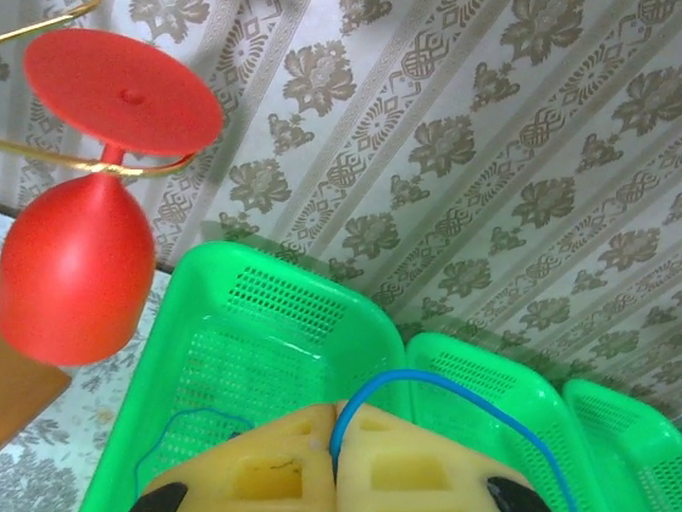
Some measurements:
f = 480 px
- the surface at column 87, row 138 or the surface at column 131, row 77 in front: The surface at column 131, row 77
- distance camera to the surface at column 176, row 217: 21 inches
- dist the surface at column 582, row 94 to the surface at column 493, row 278: 10 inches
- the surface at column 249, row 399 depth estimate: 20 inches
- est. distance the surface at column 249, row 399 to the surface at column 176, row 217: 9 inches
